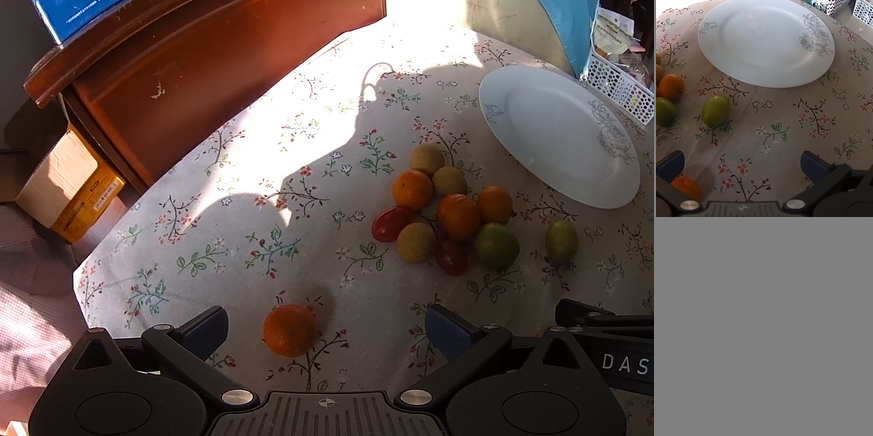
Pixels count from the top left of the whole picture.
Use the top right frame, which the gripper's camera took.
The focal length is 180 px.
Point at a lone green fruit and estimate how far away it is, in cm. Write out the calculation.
Location: (716, 110)
Opposite edges: (713, 127), (719, 95)
Size in the image = sqrt((719 - 713)**2 + (127 - 95)**2) = 33 px
Real size ~ 3.4 cm
Distance from the camera = focal length * real size / size in the image = 180 * 3.4 / 33 = 18.5 cm
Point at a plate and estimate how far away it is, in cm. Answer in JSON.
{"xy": [744, 63], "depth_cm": 22.2}
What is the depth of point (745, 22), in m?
0.261
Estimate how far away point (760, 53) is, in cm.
23.3
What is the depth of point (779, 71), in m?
0.216
